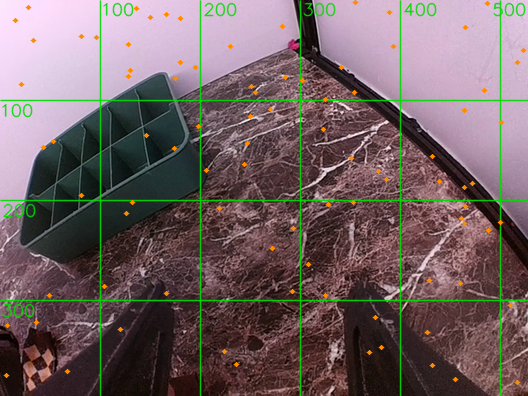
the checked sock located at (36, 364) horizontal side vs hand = left
